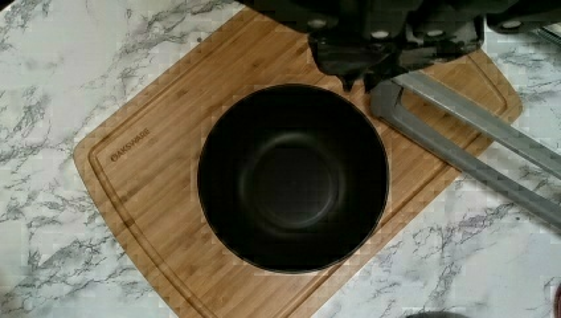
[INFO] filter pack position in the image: can't see any filter pack
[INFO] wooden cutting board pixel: (152,192)
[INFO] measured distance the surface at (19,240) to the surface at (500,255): 508 millimetres
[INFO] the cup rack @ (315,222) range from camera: cup rack not found
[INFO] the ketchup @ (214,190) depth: not visible
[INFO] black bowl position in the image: (294,178)
